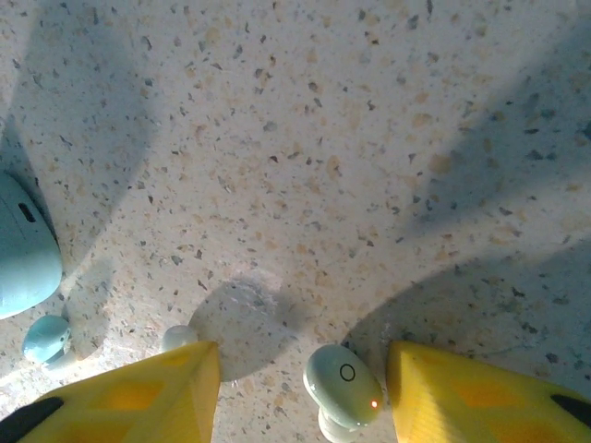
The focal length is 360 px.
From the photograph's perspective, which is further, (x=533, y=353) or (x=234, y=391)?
(x=234, y=391)

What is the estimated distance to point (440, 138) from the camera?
0.077 m

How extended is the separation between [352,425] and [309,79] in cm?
8.4

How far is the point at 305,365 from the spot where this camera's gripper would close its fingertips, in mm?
14

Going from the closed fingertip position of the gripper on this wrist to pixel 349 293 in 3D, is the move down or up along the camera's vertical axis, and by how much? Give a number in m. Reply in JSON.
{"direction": "up", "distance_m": 0.017}

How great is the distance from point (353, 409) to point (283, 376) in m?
0.030

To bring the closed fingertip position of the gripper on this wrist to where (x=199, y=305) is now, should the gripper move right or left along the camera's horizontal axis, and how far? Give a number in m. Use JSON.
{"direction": "left", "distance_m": 0.033}

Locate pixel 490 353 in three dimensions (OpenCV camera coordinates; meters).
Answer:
(0.045, 0.030, 0.083)

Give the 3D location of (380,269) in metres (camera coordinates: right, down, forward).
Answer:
(0.021, 0.011, 0.089)

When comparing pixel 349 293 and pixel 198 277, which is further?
pixel 198 277

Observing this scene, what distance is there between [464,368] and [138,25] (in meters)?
0.122

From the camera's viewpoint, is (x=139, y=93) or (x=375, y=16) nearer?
(x=375, y=16)

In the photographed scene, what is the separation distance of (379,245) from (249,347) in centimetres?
5.4

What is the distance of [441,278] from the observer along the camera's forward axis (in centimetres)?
8.3

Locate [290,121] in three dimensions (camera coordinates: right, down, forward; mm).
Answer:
(-2, -26, 90)

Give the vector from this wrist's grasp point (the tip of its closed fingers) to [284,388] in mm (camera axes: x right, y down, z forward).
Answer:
(-5, 15, 17)

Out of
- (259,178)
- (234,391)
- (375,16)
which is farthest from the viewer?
(234,391)

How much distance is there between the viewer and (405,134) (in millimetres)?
80

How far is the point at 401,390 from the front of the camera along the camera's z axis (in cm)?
8.0

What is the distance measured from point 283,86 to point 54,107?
0.297 ft

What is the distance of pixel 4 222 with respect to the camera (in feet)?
0.413

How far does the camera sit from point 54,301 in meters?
0.153

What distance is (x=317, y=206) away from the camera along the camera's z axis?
3.64 inches

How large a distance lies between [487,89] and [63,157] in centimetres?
13.6

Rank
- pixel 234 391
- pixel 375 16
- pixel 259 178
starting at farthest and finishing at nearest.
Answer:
1. pixel 234 391
2. pixel 259 178
3. pixel 375 16

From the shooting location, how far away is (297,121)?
8.9cm

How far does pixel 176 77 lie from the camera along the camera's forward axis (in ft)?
0.333
